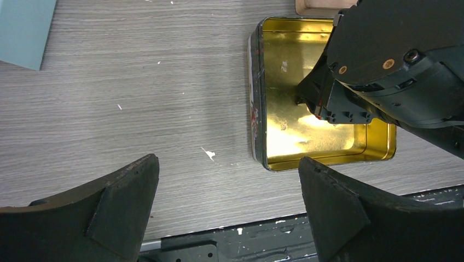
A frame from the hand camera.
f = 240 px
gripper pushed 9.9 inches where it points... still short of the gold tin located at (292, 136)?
No
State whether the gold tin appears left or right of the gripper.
Going by the photo, right.
